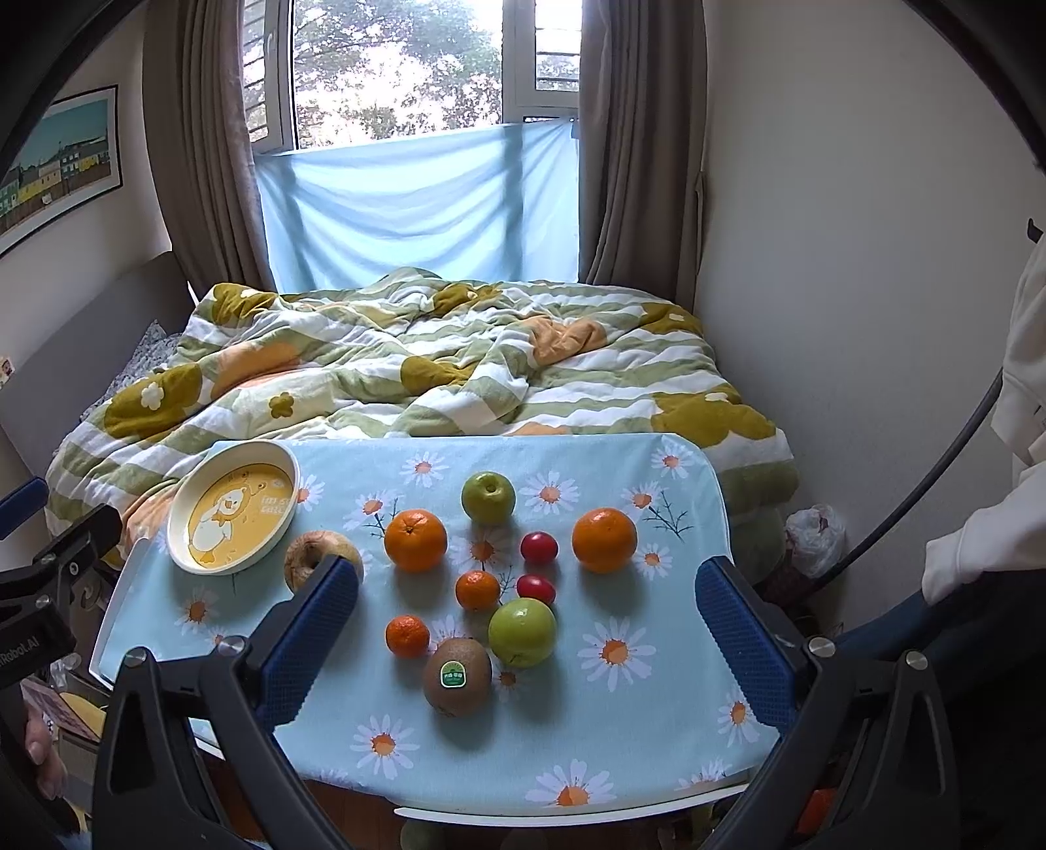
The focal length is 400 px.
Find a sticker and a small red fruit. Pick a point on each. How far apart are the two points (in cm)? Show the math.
Sticker: pixel (452, 674), depth ≈ 25.3 cm
Small red fruit: pixel (539, 588), depth ≈ 31.7 cm
Difference in the image plane ≈ 8.0 cm
Depth difference = 31.7 - 25.3 = 6.4 cm
Straight-line distance = sqrt(difference in the image plane^2 + depth difference^2) = sqrt(8.0^2 + 6.4^2) = 10.2 cm
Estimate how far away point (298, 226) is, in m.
1.296
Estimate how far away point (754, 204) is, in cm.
81.9
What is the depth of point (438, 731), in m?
0.246
